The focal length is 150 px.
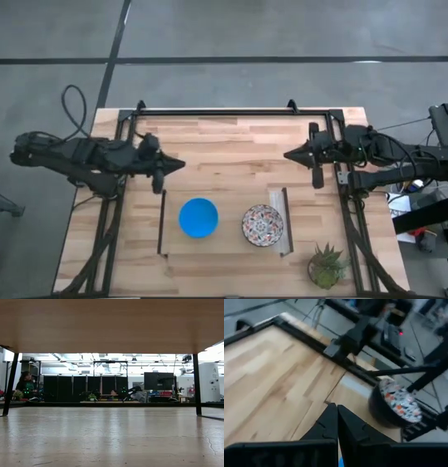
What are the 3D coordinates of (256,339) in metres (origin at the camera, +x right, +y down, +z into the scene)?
(-0.334, -0.181, 0.609)

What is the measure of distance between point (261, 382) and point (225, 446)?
221 millimetres

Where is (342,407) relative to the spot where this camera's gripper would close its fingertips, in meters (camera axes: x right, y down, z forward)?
(0.002, -0.004, -0.012)

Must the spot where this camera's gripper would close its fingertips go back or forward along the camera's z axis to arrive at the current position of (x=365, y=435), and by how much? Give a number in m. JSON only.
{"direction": "back", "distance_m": 0.046}

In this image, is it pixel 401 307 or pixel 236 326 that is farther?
pixel 236 326

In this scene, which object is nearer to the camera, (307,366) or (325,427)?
(325,427)

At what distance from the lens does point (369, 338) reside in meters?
1.02

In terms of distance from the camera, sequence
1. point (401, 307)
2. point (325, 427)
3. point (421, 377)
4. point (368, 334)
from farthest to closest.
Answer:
point (368, 334), point (421, 377), point (401, 307), point (325, 427)

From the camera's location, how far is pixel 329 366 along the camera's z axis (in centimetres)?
71.3

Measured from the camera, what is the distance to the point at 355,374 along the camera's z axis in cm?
74.7

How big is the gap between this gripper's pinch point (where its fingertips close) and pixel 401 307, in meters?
0.36

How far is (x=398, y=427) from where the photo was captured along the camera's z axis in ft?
1.18

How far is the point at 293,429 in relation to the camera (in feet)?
1.44

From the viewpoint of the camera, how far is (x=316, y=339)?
82.1 cm

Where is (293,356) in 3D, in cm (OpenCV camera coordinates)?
(-18.7, -11.7, 65.0)

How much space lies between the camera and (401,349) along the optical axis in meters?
1.08

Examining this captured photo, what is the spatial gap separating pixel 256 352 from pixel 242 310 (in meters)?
2.19

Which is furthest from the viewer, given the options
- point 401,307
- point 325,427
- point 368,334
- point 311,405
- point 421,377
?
point 368,334

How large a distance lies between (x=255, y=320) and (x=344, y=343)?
2.06 metres

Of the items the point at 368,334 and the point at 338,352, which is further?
the point at 368,334

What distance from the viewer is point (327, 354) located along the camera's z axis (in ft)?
2.44

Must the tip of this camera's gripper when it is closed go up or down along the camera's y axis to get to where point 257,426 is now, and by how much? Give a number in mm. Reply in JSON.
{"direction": "down", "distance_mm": 98}

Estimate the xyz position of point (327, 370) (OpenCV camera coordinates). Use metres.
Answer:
(-0.040, -0.058, 0.690)

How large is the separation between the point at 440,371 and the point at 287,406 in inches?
24.07

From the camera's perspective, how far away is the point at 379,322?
1.03 meters

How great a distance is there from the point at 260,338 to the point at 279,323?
6.51 inches

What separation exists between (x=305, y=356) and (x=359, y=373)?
27.0 cm
